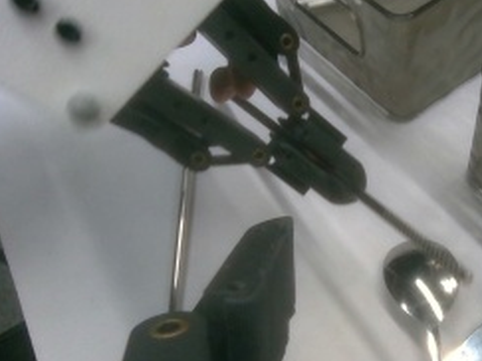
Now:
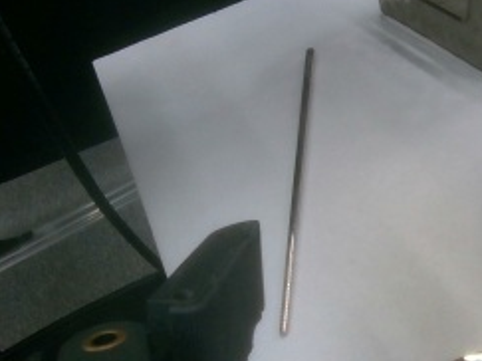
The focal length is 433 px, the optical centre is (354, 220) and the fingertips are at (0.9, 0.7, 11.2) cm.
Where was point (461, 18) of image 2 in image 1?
[356, 52]
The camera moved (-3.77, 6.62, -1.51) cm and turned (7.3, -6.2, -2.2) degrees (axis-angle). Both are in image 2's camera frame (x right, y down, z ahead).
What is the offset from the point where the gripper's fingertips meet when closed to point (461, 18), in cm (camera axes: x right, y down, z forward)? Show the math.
Match in image 1: (356, 52)
Lens distortion: small
With the camera's turn undone = (356, 52) rotated by (-7.3, 6.2, 2.2) degrees = (407, 113)
Parallax in y = 113 - 18 = 95 px
Pixels from centre = 113 - 220 = -107 px
Depth = (focal length * move down - pixels from centre * move ahead) / parallax = (433 * 6.62 - (-107) * (-1.51)) / 95 = (2866.46 - 161.57) / 95 = 2704.89 / 95 = 28.5 cm
Right of the camera = (x - centre x) * depth / focal length = (461 - 354) * 28.5 / 433 = 7.0 cm
Down from the camera = (y - centre y) * depth / focal length = (18 - 220) * 28.5 / 433 = -13.3 cm
From the fingertips = (right, down, depth) - fingertips = (7.0, -13.3, 28.5) - (0.9, 0.7, 11.2) = (6.1, -14.0, 17.3) cm
If I closed now, would that point be between the fingertips? no
